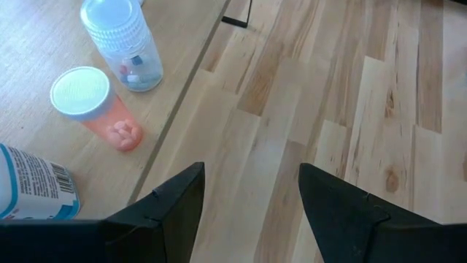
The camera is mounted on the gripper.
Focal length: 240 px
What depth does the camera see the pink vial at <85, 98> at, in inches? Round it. approximately 4 in
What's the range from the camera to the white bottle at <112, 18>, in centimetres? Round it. approximately 13 cm
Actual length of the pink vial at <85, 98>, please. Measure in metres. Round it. approximately 0.06 m
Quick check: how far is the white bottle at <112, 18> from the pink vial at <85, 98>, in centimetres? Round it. approximately 5 cm
